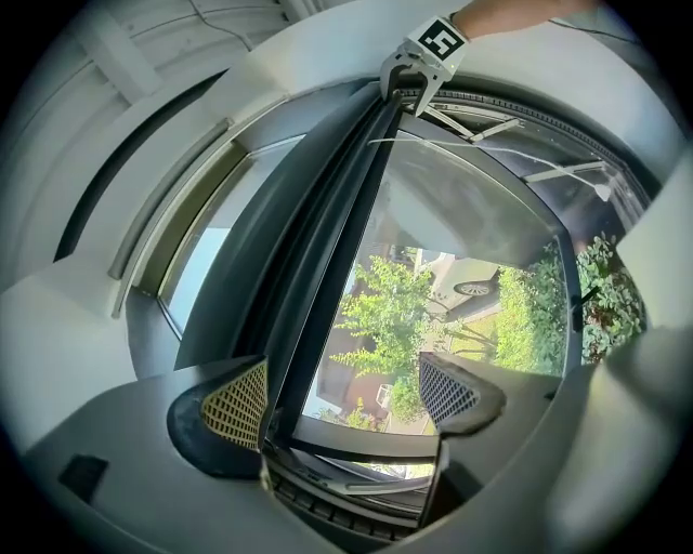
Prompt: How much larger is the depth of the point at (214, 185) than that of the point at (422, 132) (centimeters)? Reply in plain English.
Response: by 20.7 cm

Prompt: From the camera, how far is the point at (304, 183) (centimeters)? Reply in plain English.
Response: 14.3 cm from the camera.

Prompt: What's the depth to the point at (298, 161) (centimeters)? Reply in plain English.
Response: The camera is 14.5 cm from the point at (298, 161).

